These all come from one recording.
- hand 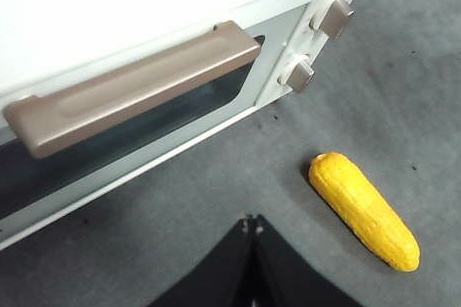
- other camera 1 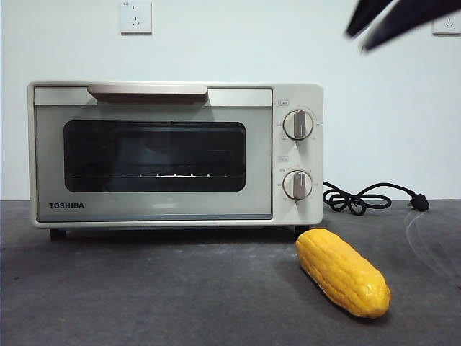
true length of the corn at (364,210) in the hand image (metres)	0.141
